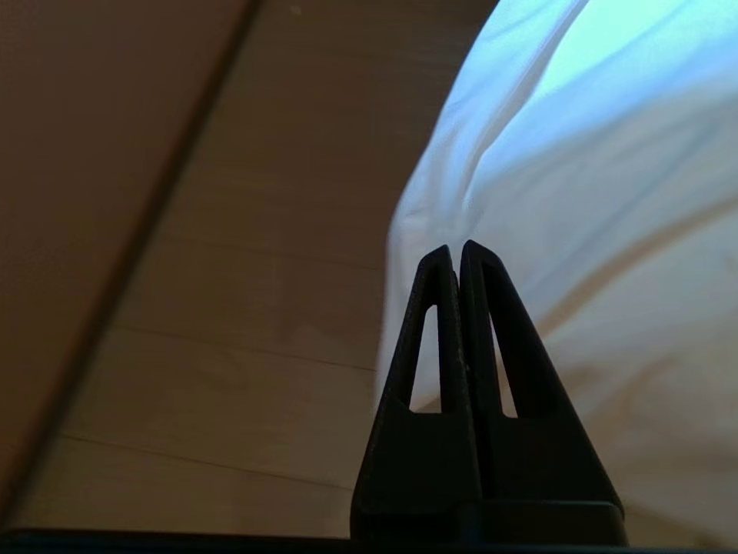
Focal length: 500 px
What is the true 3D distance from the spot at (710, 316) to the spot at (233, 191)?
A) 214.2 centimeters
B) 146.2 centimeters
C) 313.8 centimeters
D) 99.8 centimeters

D

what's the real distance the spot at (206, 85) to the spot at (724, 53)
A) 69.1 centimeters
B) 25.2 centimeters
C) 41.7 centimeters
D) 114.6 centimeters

D

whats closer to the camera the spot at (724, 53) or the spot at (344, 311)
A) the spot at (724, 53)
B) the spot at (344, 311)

A

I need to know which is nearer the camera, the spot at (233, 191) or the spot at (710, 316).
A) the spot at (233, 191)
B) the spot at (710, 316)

B

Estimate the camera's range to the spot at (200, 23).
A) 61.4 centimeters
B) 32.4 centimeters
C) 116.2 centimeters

C

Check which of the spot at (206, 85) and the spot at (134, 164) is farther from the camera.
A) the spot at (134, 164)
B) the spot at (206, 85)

B

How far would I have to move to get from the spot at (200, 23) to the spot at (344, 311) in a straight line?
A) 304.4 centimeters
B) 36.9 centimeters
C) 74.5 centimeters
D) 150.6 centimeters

C

